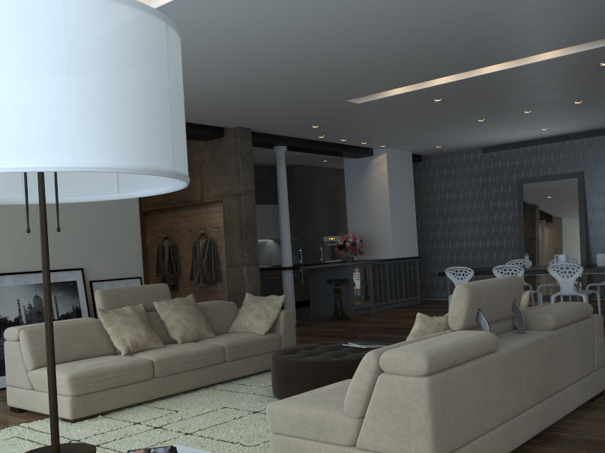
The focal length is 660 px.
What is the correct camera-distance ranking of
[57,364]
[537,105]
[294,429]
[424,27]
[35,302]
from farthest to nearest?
1. [537,105]
2. [35,302]
3. [424,27]
4. [57,364]
5. [294,429]

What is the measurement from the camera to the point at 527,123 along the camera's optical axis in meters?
10.7

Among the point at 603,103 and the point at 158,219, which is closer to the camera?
the point at 603,103

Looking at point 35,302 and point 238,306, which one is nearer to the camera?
point 35,302

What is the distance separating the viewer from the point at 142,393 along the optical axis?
526 cm

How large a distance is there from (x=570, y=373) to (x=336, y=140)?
7.41 meters

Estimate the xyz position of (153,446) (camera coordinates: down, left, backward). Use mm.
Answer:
(1371, 928, -4092)

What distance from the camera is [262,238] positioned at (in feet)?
44.6

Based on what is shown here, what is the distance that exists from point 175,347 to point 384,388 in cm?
323

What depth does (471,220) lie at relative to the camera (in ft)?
43.7

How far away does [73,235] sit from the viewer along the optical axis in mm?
7342

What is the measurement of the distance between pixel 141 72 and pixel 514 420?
2.96 meters

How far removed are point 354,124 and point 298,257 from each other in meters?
4.58

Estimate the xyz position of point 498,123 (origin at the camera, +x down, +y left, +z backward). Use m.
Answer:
(-1.62, -3.09, -10.60)

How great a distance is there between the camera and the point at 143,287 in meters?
6.25

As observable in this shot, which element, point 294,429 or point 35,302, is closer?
point 294,429

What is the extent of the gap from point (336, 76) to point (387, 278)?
19.4 feet

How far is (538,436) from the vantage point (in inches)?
154

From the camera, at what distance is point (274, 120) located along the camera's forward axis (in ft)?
30.0

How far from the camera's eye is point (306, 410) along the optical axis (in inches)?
132

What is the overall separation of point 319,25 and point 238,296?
4945mm

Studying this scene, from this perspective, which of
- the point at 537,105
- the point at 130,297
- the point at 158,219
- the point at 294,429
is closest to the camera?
the point at 294,429

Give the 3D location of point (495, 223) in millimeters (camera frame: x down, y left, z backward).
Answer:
(-56, -3756, -12991)
